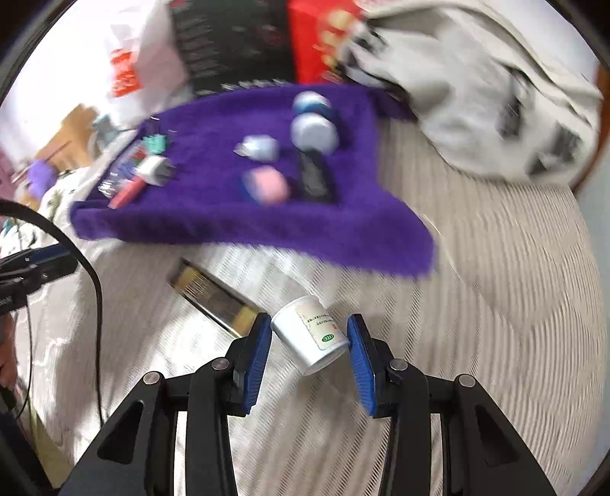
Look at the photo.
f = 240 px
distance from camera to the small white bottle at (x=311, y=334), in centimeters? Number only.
10.2

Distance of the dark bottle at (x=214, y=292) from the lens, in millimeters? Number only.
142

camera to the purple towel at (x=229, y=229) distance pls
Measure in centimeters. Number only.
15.0

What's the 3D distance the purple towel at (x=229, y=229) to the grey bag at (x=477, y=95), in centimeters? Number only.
22.1

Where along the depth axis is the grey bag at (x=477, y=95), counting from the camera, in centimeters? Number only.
11.6

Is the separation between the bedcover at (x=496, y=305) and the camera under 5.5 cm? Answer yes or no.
No.

